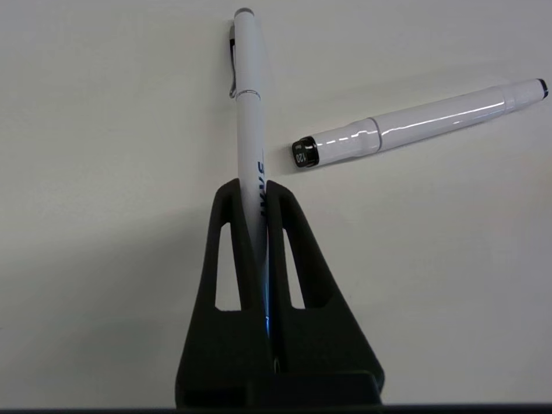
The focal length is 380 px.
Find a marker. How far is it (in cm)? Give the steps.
Position in the image: (374, 134)
Opposite edges: (416, 107), (424, 138)
Span in the image = sqrt((424 - 416)^2 + (138 - 107)^2) = 32 px
Real span: about 1.5 cm
Depth = focal length * real span / span in the image = 380 * 1.5 / 32 = 17.8 cm
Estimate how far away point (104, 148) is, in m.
0.144
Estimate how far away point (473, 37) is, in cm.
20.7
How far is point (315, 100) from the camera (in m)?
0.174
